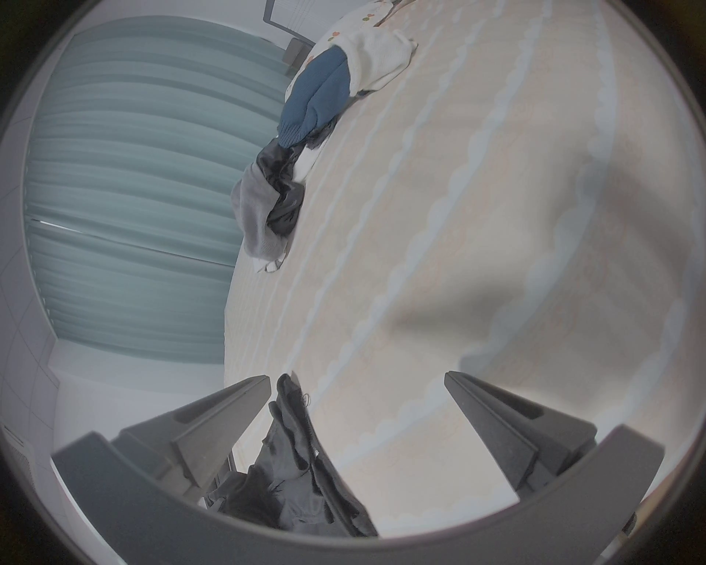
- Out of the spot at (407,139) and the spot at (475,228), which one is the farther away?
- The spot at (407,139).
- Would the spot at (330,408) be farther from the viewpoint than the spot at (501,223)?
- Yes.
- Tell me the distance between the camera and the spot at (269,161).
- Roughly 31.8 cm.
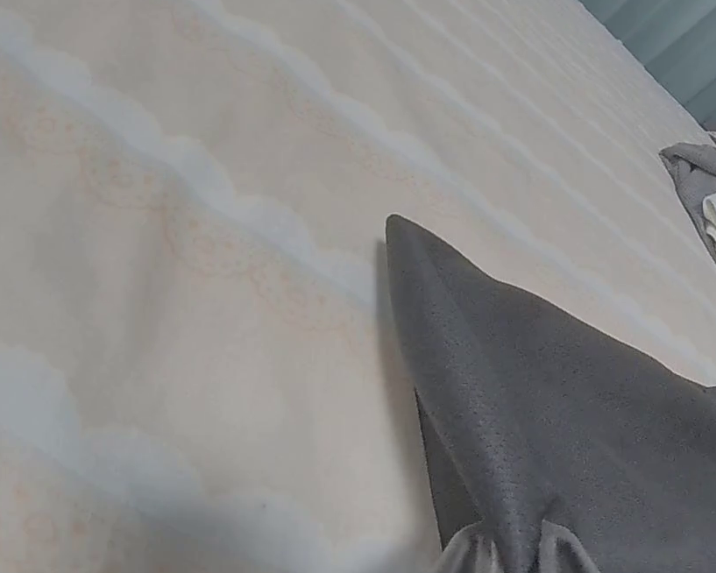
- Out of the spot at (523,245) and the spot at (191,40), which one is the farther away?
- The spot at (523,245).
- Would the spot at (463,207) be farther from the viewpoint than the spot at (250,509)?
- Yes.
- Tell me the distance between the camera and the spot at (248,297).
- Roughly 12.2 cm.
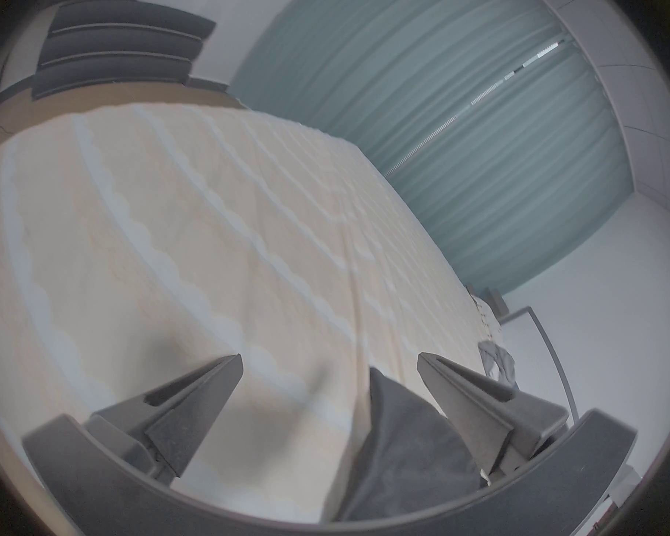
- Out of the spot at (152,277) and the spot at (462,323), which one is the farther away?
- The spot at (462,323).
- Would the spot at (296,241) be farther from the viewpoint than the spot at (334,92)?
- No.
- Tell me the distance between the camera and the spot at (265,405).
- Roughly 9.6 cm.
